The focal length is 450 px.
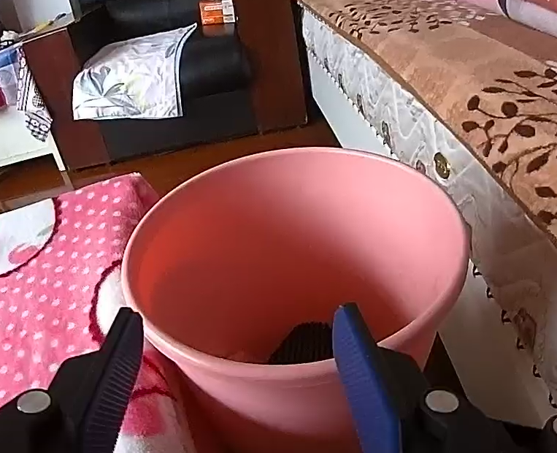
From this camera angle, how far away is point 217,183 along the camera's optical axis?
0.363 m

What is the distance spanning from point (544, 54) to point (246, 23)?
1011 mm

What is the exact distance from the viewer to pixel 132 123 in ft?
4.754

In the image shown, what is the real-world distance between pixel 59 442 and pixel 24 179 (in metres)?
1.858

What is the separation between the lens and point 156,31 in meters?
1.636

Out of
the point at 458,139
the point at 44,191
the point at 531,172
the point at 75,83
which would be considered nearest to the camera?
the point at 531,172

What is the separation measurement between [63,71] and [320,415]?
57.01 inches

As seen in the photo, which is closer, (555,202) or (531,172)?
(555,202)

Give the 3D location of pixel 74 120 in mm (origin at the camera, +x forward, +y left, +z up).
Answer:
(1430, 711, 366)

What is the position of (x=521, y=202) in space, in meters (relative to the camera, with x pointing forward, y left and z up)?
(0.372, -0.225, 0.019)

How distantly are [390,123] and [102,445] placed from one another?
2.434ft

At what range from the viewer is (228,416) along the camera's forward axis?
0.863ft

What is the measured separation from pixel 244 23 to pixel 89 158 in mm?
741

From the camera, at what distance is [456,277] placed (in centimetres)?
23.1

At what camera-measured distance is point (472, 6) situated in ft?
2.549

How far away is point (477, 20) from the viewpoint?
2.229ft

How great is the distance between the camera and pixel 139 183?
0.419m

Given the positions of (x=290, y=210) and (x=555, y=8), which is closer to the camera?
(x=290, y=210)

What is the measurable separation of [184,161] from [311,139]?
43.3 cm

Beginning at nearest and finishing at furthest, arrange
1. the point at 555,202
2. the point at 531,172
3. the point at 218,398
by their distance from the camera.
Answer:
the point at 218,398
the point at 555,202
the point at 531,172

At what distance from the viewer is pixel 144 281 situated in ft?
0.956

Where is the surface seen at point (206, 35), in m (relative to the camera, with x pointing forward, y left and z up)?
(1.430, 0.240, 0.652)

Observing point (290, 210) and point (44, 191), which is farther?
point (44, 191)
